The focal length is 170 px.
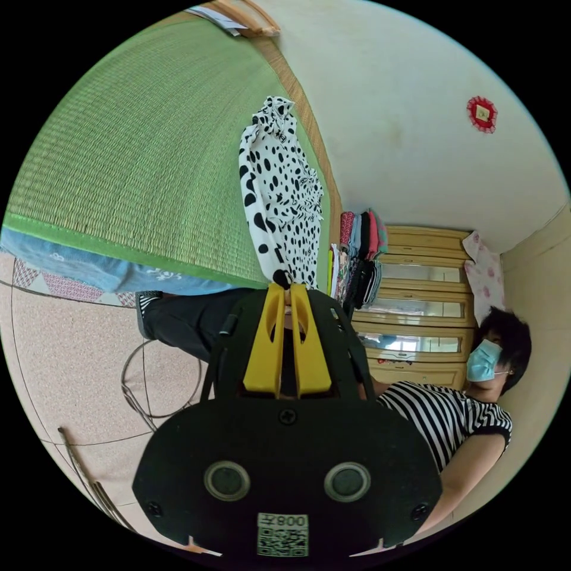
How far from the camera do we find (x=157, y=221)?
14.6cm

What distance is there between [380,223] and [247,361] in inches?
69.57

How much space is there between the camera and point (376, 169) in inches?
39.59

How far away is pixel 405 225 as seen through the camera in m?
1.65

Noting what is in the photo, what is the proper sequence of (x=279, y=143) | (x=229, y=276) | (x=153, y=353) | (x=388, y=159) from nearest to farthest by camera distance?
(x=229, y=276), (x=279, y=143), (x=153, y=353), (x=388, y=159)

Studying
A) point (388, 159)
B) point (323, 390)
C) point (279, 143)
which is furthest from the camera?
point (388, 159)

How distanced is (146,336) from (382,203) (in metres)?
2.05

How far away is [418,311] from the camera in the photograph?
149.9 centimetres

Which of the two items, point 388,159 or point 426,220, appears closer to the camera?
point 388,159

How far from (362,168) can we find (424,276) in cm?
133.3

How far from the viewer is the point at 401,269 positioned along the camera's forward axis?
1.63 m

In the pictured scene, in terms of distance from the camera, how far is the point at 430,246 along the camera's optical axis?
4.884ft

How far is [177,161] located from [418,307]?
2.11 metres

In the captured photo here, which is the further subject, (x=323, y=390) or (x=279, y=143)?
(x=279, y=143)

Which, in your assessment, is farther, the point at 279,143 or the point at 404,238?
the point at 404,238

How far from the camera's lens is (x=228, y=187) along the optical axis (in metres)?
0.24

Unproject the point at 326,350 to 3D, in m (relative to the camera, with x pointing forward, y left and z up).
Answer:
(0.076, -0.019, -0.028)

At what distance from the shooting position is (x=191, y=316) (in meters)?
0.33

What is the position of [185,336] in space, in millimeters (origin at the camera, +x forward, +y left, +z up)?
(335, 237, -105)

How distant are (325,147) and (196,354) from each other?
132.9 centimetres

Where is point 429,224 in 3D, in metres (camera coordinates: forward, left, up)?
(1.484, -1.696, 0.800)

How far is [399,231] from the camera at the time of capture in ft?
5.42

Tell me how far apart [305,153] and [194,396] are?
1.31 metres
